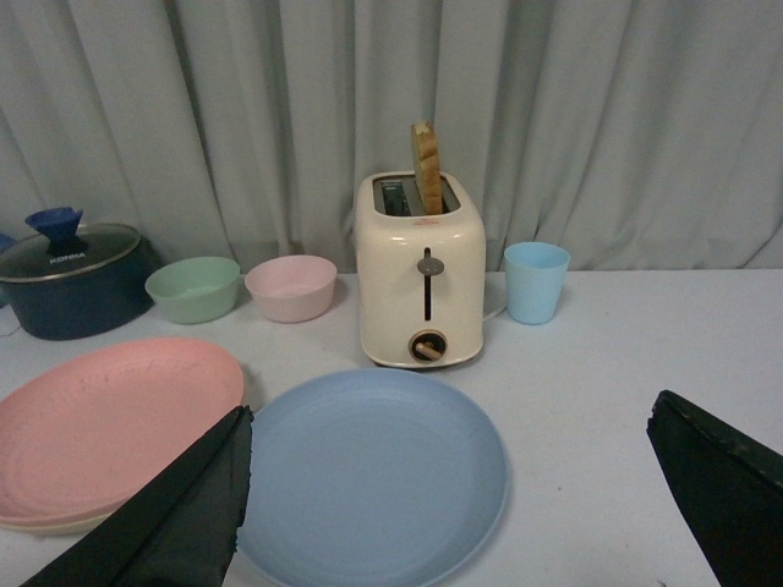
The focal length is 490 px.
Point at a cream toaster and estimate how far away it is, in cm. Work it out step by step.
Pixel: (420, 262)
Endpoints: (357, 270), (485, 270)
Span in pixels = 485 - 357 = 128 px
Real span ≈ 12.6 cm
Distance from the camera = focal length × real span / span in pixels = 490 × 12.6 / 128 = 48.2 cm
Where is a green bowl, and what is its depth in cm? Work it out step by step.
Pixel: (189, 280)
Endpoints: (147, 290), (237, 290)
Span in pixels = 237 - 147 = 90 px
Real span ≈ 11.2 cm
Distance from the camera = focal length × real span / span in pixels = 490 × 11.2 / 90 = 61.0 cm
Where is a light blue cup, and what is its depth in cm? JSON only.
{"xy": [536, 274], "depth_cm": 55.7}
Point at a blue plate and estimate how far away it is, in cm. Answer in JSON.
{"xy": [379, 470], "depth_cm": 40.5}
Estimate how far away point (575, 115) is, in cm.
56.7
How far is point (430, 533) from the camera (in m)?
0.354
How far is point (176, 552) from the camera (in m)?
0.075
